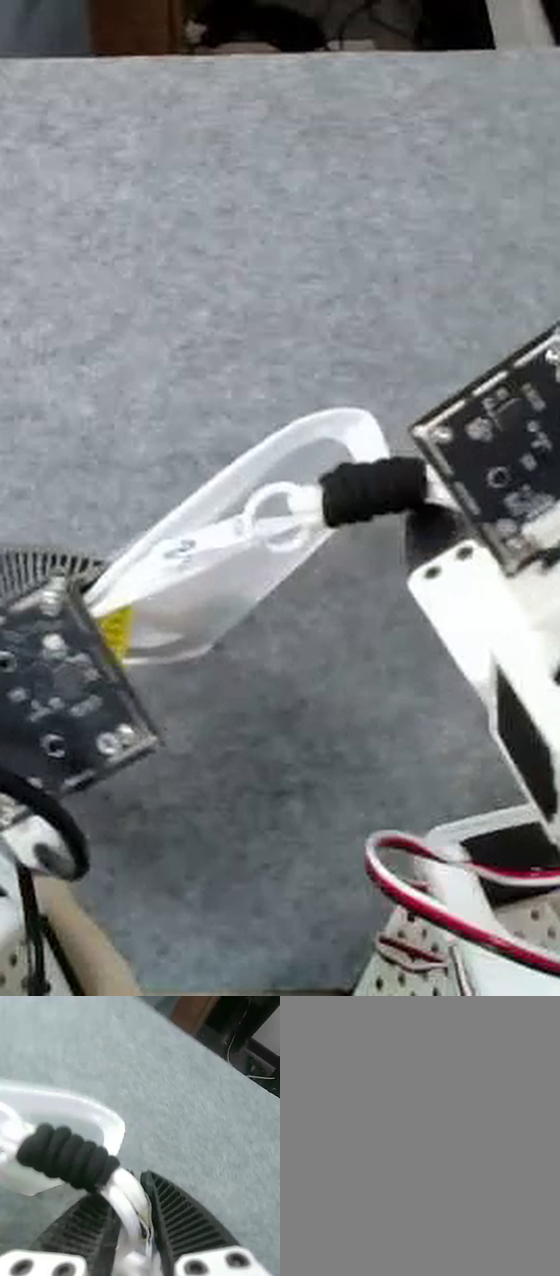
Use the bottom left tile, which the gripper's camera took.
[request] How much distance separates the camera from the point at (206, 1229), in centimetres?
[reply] Approximately 9.3 cm
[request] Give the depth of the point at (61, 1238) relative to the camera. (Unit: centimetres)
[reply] Approximately 8.9 cm
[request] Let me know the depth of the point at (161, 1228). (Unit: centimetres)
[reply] Approximately 9.6 cm
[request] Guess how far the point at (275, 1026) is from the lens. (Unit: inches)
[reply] Approximately 62.6 in
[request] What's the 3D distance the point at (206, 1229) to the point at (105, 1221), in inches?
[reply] Approximately 1.4 in
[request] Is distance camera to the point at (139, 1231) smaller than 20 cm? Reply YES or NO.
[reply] YES
